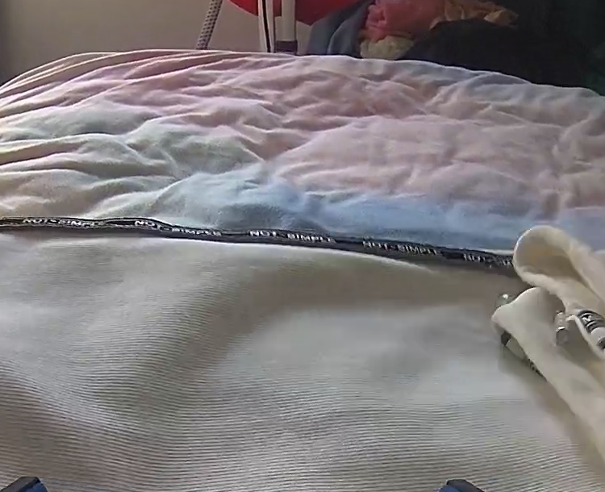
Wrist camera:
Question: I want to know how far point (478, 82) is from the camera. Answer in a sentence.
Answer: Along the camera's viewing axis, point (478, 82) is 0.672 m out.

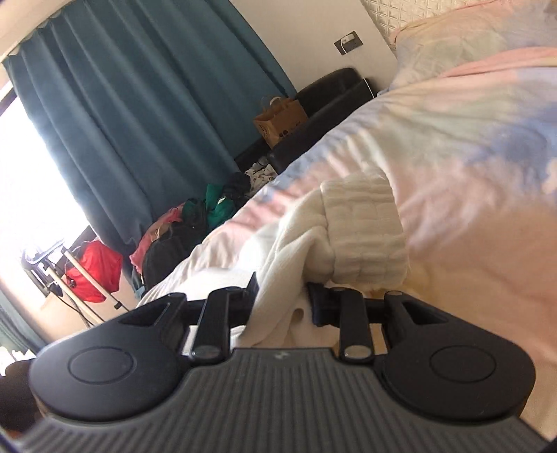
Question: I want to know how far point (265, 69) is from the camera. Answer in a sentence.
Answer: Along the camera's viewing axis, point (265, 69) is 1.566 m out.

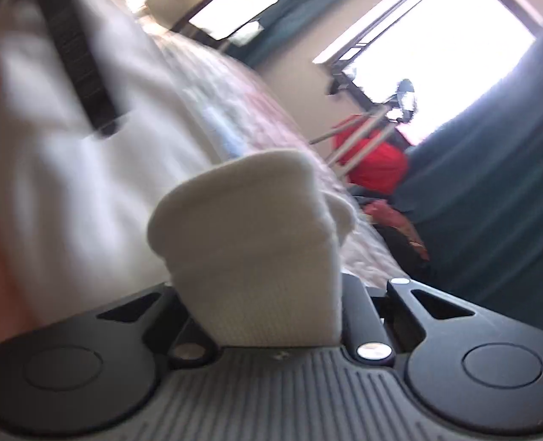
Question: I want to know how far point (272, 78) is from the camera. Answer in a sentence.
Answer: Along the camera's viewing axis, point (272, 78) is 1.840 m out.

